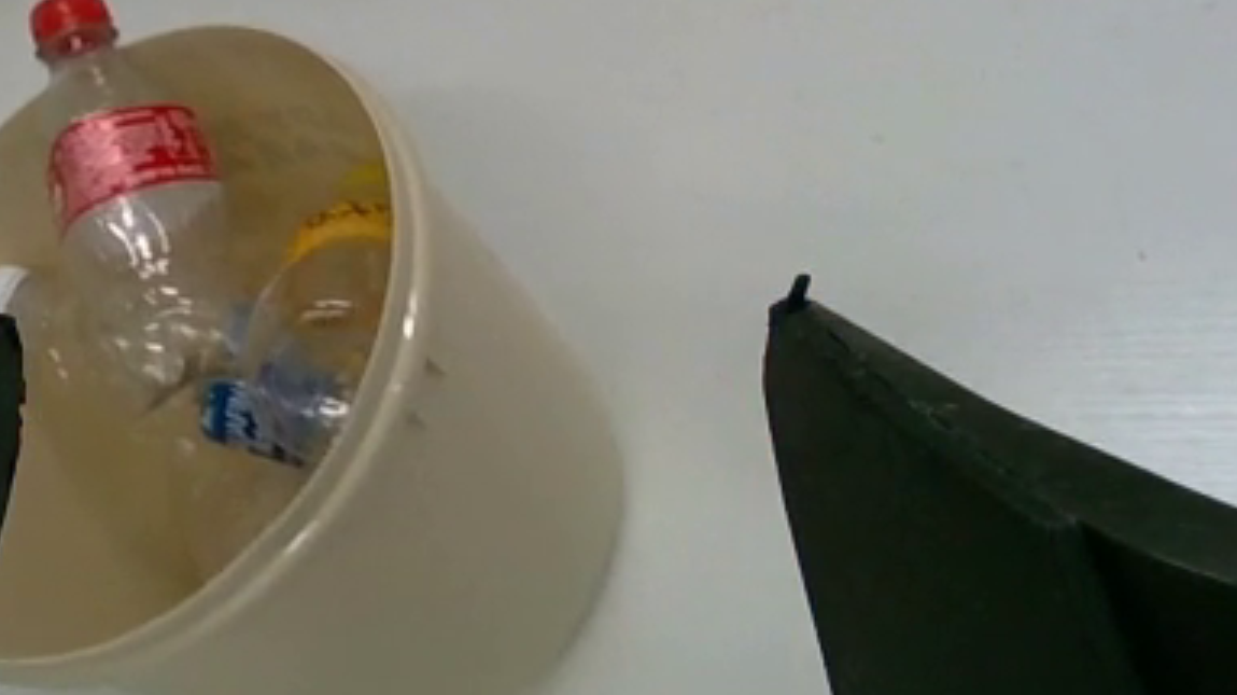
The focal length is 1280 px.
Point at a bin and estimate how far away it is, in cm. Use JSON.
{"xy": [434, 570], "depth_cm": 42.8}
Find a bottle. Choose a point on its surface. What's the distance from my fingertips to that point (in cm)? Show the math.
Where the fingertips would meet: at (391, 333), depth: about 14.9 cm
Bottle: at (140, 205), depth: about 44.2 cm
Forward = object depth - fingertip depth = 44.2 - 14.9 = 29.3 cm
Right of the fingertips: about -9.7 cm
Down from the fingertips: about -0.6 cm
Straight-line distance = sqrt(forward^2 + right^2 + down^2) = sqrt(29.3^2 + (-9.7)^2 + (-0.6)^2) = 30.9 cm
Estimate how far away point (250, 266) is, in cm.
50.9
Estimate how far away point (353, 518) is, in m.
0.370
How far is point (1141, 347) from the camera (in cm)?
50.3
